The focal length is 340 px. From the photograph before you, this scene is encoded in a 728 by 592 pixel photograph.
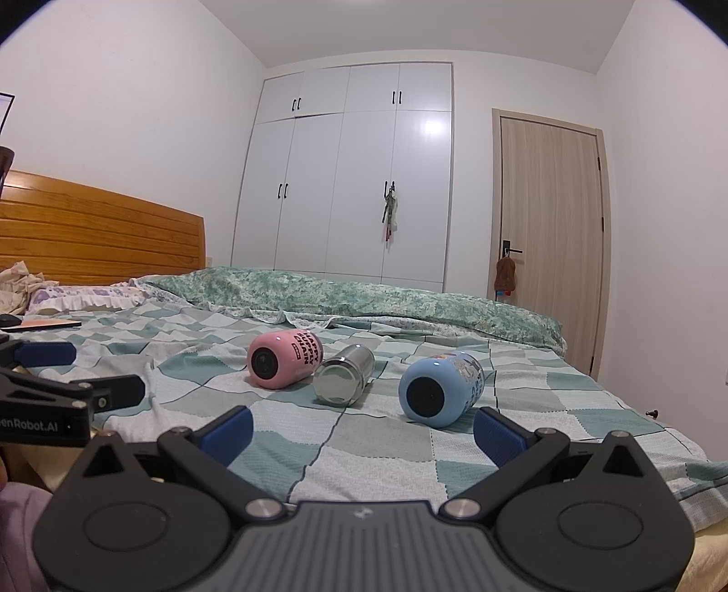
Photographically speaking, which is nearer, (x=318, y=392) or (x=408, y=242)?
(x=318, y=392)

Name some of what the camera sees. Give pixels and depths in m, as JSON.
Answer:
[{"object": "checked bedspread", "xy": [387, 456], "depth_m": 0.276}, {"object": "pink cup", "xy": [285, 360], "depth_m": 0.453}]

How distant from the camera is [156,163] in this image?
167.0 centimetres

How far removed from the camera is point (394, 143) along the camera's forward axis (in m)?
2.255

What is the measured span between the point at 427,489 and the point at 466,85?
112.20 inches

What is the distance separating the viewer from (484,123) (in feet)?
6.826

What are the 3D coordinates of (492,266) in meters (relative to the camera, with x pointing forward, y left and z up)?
(2.164, -0.867, 0.427)

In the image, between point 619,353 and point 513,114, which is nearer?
point 619,353

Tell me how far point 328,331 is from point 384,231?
4.872ft

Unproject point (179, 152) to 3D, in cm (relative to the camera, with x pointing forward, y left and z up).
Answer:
(184.0, 127.2, 120.9)

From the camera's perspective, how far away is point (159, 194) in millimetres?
1765

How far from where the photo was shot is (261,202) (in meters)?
2.552

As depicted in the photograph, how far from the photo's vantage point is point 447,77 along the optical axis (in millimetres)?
2103

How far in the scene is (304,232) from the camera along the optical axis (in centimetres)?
247.6

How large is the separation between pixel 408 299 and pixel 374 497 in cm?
100.2

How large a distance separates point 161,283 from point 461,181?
78.42 inches

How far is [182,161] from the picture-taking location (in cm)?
188.7

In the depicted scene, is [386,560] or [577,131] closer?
[386,560]
